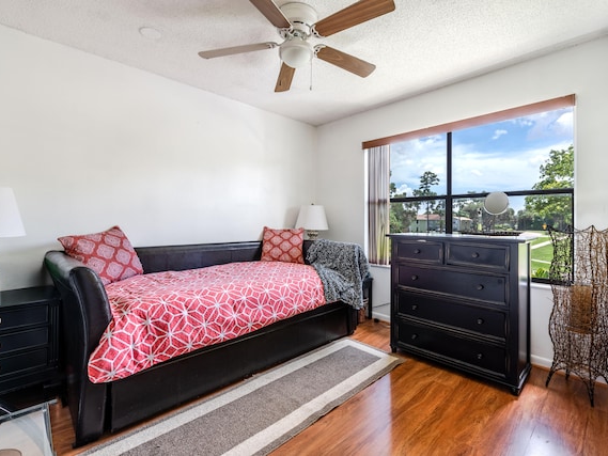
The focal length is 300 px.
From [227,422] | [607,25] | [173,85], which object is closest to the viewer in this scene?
[227,422]

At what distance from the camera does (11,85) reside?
2126 millimetres

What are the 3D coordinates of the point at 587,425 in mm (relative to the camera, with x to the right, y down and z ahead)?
(1565, 1094, 1700)

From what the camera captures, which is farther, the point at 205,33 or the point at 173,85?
the point at 173,85

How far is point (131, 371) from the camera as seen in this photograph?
155 cm

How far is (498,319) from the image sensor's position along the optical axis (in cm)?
208

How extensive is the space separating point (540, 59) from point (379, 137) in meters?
1.53

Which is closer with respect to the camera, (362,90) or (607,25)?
(607,25)

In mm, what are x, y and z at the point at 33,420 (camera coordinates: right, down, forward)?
(-1061, 755, 1178)

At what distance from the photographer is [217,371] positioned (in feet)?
6.63

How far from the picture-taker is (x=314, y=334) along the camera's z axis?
8.77ft

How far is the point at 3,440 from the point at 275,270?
1.93 metres

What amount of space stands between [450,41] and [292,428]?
108 inches

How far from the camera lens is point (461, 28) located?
81.6 inches

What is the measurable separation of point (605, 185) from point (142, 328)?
3171mm

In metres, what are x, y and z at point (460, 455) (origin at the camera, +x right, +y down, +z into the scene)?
(0.76, 1.11, 1.49)

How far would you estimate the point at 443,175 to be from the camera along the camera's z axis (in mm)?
3193

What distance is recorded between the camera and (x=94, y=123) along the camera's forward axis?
8.19 ft

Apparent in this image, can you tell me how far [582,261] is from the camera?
6.96ft

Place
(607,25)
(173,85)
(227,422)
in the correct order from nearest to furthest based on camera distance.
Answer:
(227,422)
(607,25)
(173,85)

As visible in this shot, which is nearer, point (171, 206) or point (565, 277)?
point (565, 277)

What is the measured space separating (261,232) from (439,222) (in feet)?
6.69

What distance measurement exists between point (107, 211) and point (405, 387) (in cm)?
272
